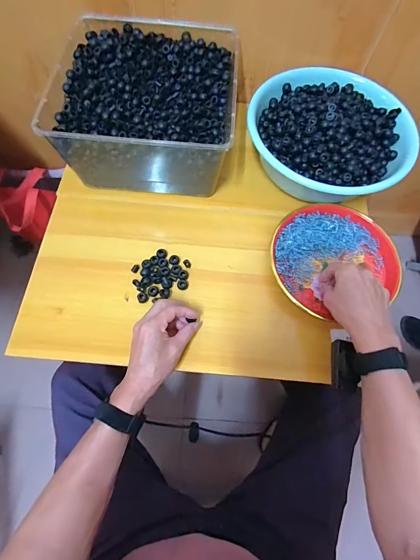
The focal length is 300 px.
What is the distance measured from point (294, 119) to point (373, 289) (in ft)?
1.056

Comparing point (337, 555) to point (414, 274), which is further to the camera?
point (414, 274)

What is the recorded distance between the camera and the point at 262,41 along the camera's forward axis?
0.535 m

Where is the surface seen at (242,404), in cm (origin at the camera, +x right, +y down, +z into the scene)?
(9.3, 35.5, 85.3)

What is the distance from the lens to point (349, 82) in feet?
1.833

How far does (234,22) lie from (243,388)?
84.5 centimetres

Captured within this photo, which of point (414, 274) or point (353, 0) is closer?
point (353, 0)

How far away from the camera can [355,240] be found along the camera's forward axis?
1.735 feet

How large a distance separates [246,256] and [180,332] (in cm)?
18.8

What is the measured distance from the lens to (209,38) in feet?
1.731

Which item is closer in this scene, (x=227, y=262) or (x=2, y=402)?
(x=227, y=262)

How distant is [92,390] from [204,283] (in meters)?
0.308

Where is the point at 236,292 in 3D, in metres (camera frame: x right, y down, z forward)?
(0.045, 0.022, 0.509)

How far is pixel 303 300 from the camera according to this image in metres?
0.498

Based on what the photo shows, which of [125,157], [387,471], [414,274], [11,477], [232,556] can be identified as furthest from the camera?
[414,274]

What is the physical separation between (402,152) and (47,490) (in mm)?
710

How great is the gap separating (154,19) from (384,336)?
0.606m

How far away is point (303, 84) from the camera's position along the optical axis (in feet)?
1.853

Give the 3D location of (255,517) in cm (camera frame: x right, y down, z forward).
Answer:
(7.3, 37.9, 47.9)

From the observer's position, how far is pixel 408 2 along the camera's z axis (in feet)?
1.540

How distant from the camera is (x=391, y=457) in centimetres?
32.8

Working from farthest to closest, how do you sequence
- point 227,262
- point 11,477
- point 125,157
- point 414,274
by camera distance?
point 414,274 > point 11,477 > point 227,262 > point 125,157

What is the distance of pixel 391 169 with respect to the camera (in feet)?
1.731
